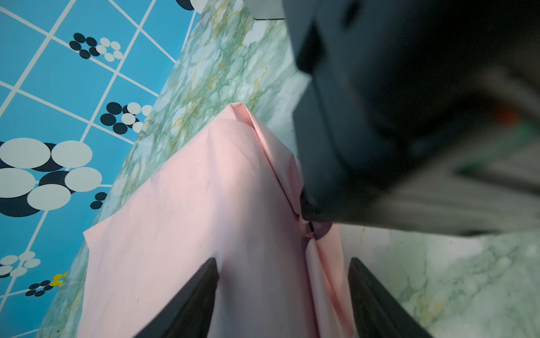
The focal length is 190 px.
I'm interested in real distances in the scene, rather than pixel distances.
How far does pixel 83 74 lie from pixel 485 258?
0.577m

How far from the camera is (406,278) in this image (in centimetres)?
11.7

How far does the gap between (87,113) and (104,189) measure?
0.166m

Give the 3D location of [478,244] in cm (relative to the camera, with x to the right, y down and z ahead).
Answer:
(10.9, 4.6, 10.5)

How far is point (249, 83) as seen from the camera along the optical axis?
0.819ft

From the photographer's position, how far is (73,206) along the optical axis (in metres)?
0.413

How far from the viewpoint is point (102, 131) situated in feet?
1.309

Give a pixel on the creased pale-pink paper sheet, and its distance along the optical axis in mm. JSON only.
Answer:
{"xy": [190, 205], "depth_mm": 138}

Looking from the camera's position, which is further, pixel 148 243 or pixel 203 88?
pixel 203 88

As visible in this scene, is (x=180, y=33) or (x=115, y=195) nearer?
(x=115, y=195)

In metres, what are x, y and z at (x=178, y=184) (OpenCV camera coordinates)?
(-0.082, 0.021, 0.150)

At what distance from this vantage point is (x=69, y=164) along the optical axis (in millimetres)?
384

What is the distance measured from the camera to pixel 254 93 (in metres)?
0.240

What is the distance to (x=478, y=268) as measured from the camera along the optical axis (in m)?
0.102

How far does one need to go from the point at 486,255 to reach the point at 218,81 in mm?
326

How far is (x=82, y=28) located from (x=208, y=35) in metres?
0.214

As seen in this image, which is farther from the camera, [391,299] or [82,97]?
[82,97]

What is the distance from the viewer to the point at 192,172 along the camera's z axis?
0.144 metres
